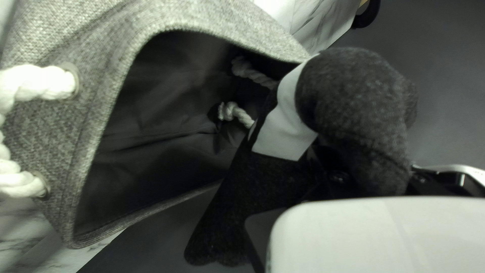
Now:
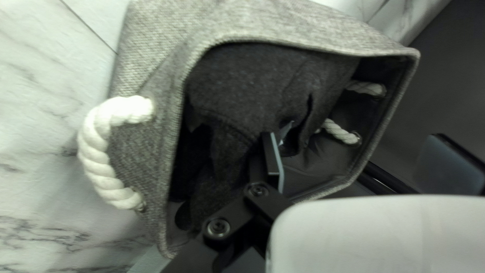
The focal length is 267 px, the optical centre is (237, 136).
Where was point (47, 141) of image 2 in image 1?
out of view
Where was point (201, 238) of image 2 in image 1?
on the gripper
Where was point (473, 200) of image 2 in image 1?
on the gripper
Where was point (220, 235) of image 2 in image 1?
on the gripper
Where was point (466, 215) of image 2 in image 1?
on the gripper
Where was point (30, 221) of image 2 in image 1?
out of view
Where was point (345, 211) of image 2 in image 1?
on the gripper
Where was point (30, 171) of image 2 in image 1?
out of view
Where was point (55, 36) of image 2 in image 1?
out of view
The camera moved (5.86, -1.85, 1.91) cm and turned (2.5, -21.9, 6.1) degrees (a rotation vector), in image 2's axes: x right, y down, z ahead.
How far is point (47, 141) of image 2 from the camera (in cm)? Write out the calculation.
Match in image 1: out of view, so can't triangulate
Depth by eye ≈ 23.0 cm
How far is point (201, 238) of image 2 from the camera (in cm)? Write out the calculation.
Match in image 1: it moves with the camera, so can't triangulate
Depth by eye ≈ 9.3 cm
